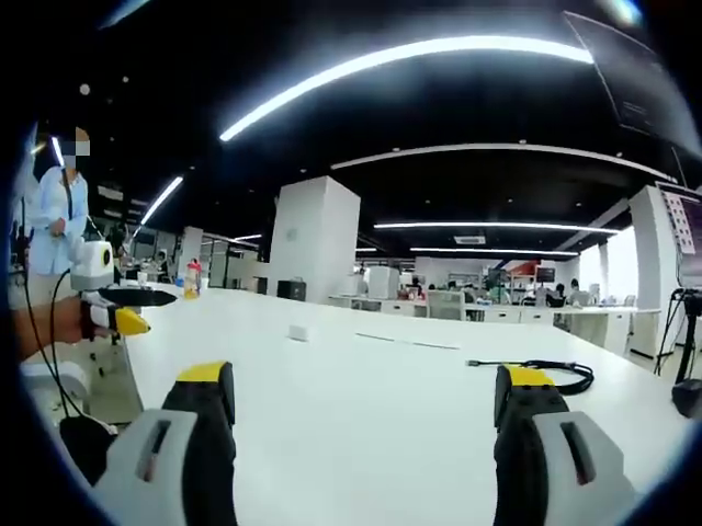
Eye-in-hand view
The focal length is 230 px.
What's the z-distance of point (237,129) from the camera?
The depth is 209.0 cm.
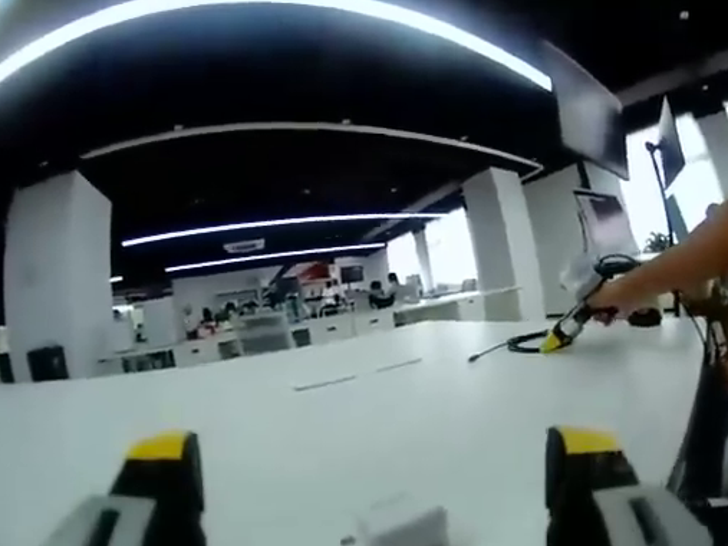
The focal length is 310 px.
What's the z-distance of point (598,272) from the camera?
The depth is 40.3 cm.
